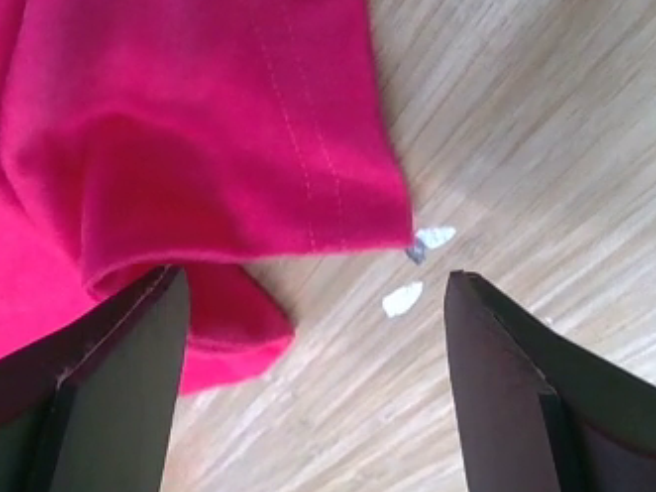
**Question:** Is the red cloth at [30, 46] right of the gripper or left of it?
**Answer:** left

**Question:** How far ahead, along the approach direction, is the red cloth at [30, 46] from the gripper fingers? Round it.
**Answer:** about 1 inch

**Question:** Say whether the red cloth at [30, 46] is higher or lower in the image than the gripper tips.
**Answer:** higher

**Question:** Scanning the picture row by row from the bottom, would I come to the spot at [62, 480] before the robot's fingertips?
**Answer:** yes

